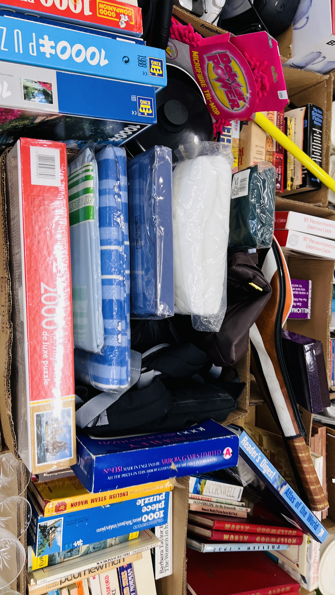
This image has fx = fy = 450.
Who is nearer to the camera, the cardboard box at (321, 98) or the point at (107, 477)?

The point at (107, 477)

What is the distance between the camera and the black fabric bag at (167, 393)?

57.3 centimetres

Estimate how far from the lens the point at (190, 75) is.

67.1 centimetres

